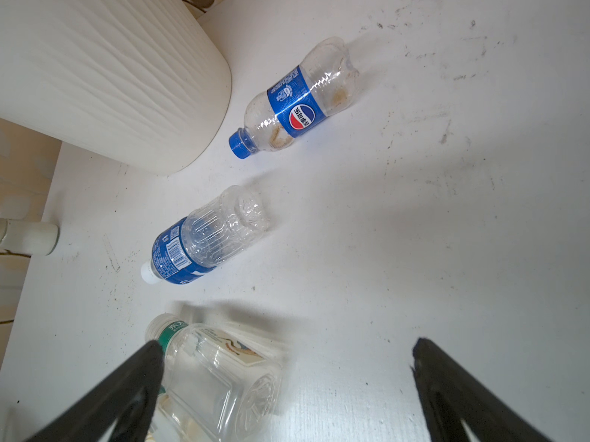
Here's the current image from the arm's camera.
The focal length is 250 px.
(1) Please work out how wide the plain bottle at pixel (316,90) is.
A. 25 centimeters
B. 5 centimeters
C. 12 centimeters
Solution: B.
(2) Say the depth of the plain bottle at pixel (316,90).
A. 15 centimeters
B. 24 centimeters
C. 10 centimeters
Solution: B.
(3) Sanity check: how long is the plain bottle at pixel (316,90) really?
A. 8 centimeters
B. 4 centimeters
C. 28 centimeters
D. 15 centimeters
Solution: D.
